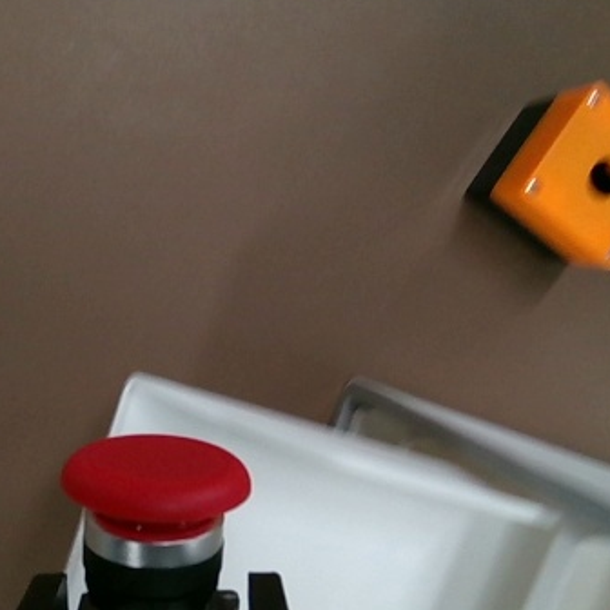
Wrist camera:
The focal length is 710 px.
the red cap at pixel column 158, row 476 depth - 14cm
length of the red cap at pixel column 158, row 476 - 4cm
